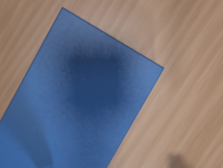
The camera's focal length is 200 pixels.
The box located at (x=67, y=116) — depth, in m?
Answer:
Close to 0.110m.
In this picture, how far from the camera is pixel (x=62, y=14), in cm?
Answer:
10.7cm or so.
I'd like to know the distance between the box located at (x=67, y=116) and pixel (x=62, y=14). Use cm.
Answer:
5.3cm or so.
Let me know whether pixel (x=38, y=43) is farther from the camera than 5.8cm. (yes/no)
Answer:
Yes
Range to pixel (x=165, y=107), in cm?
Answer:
13.4cm or so.
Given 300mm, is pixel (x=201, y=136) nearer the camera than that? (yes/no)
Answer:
Yes
